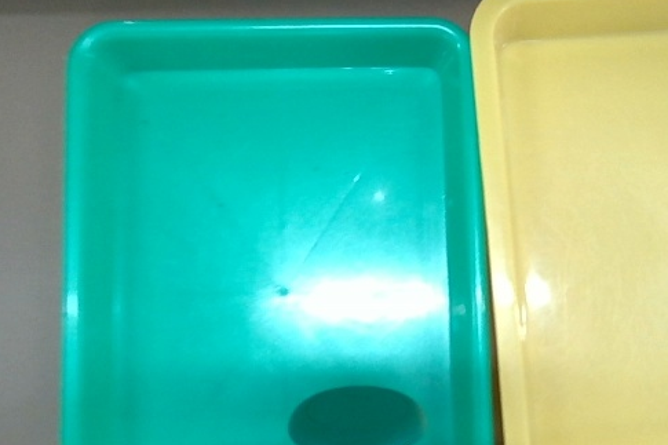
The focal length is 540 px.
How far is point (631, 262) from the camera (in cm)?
34.8
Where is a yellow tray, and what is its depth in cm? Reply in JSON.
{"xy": [654, 105], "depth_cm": 35.7}
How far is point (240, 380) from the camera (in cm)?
33.5
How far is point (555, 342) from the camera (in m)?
0.344
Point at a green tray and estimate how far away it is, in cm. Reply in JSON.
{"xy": [274, 219], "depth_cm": 34.4}
